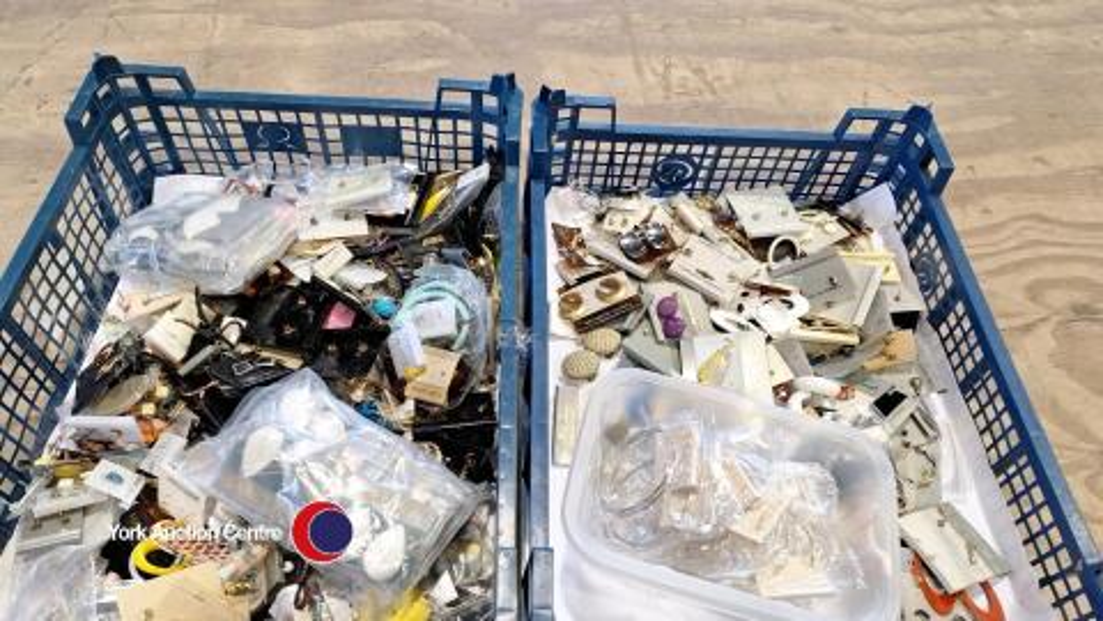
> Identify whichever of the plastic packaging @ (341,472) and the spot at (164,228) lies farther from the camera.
spot at (164,228)
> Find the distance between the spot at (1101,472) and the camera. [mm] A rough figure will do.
1003
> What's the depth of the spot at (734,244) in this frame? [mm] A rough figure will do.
971
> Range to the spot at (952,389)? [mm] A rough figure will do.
900
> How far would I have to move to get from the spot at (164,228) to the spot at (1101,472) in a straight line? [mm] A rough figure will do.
856
